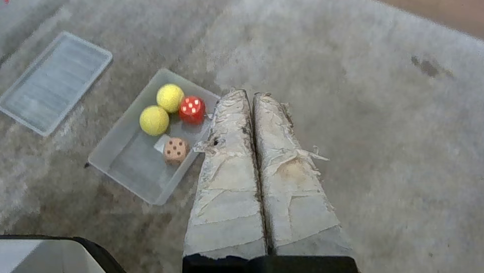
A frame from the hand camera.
Q1. Is the red die more than 7.9cm in width?
A1. nope

